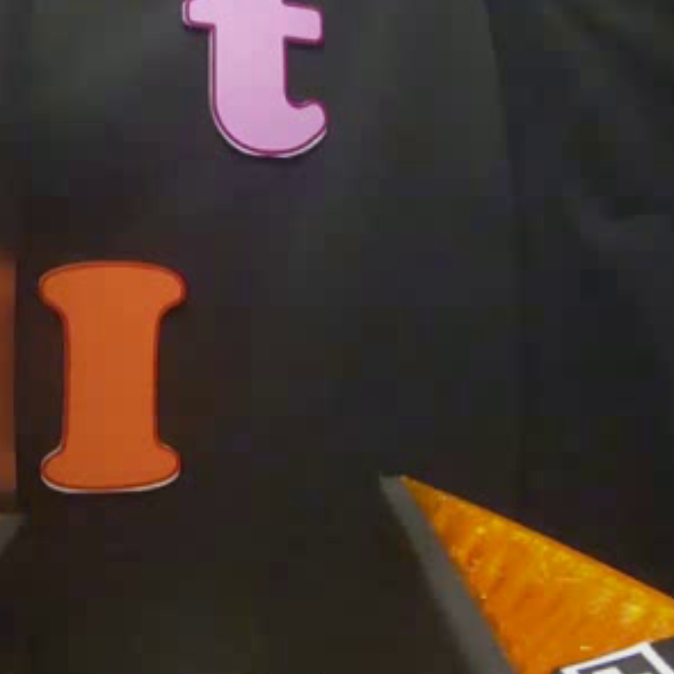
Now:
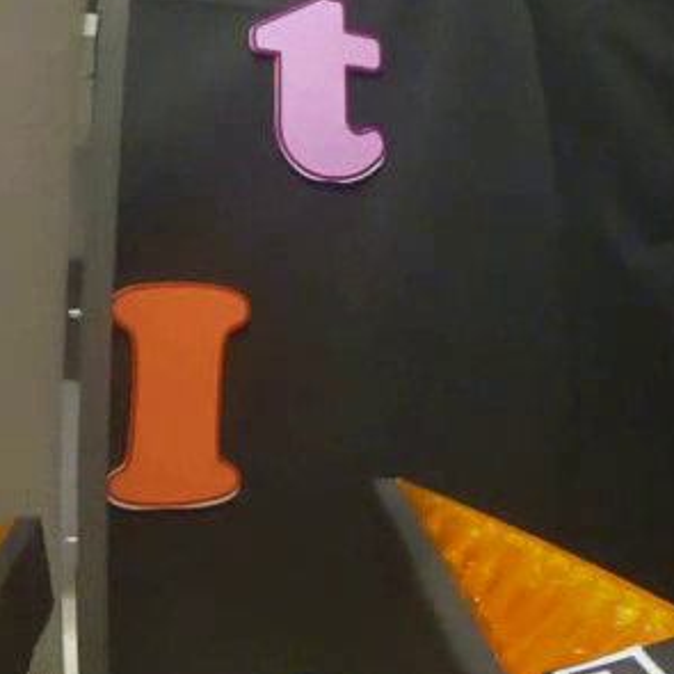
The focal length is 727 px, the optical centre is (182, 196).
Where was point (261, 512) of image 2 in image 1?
[196, 496]
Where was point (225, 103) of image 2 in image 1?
[158, 78]
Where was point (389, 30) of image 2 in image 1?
[331, 1]
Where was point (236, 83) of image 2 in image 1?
[170, 57]
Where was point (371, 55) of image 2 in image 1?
[311, 27]
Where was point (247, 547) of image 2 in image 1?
[183, 532]
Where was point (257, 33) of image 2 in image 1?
[190, 6]
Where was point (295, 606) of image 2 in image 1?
[243, 592]
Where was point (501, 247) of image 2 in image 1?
[450, 223]
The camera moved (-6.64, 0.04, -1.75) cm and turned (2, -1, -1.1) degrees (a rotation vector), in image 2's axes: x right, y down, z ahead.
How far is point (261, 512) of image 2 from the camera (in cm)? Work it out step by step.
In image 1: (196, 496)
Lens distortion: too large to triangulate
Depth by eye ~ 80.4 cm
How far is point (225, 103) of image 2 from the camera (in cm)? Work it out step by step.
In image 1: (158, 78)
Lens distortion: too large to triangulate
Depth by eye ~ 88.1 cm
